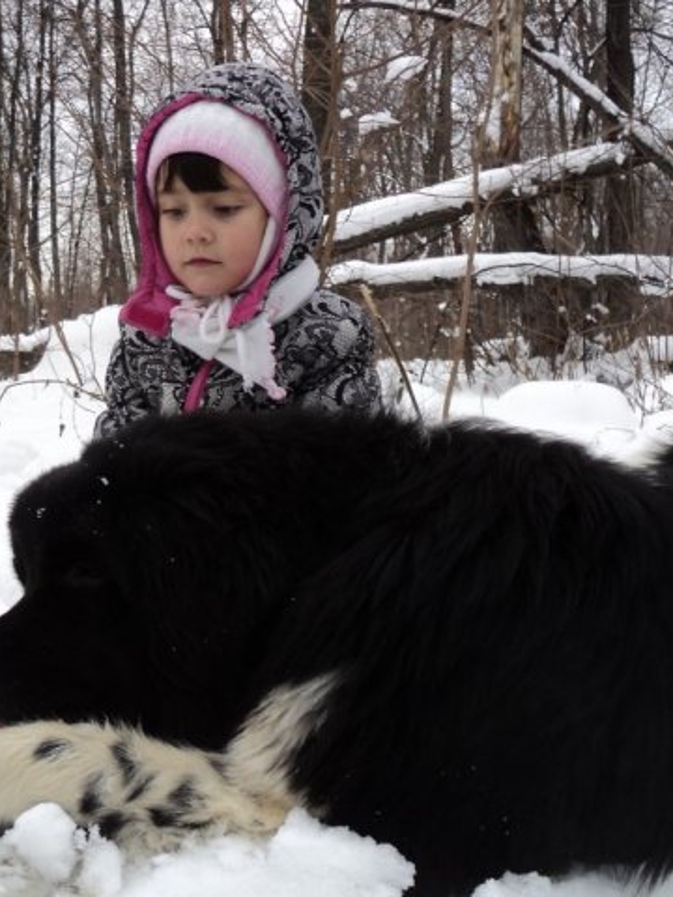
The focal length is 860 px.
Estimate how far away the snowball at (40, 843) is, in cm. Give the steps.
Edges: (51, 803), (51, 882)
True span: about 11.6 cm
Apparent span = 882 - 803 = 79 px
Depth = focal length * true span / apparent span = 860 * 11.6 / 79 = 126.3 cm
